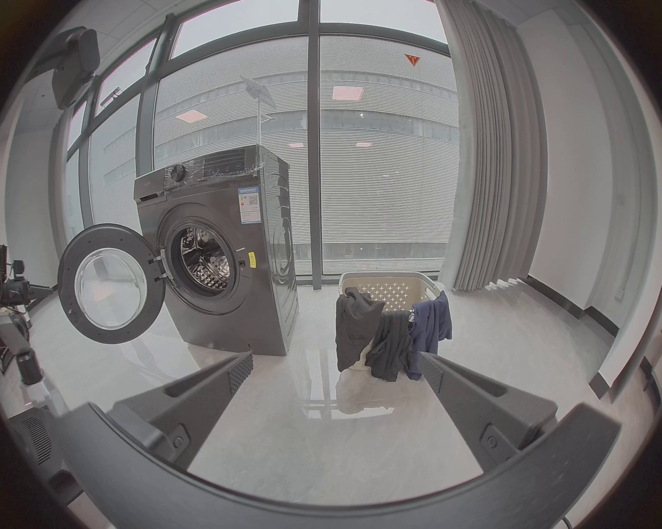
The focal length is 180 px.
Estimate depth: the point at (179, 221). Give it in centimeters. 51
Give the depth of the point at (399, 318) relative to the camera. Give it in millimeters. 537
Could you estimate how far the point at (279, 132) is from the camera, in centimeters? 103
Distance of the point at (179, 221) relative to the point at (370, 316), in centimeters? 73
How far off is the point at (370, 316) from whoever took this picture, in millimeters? 512
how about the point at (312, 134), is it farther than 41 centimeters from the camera Yes
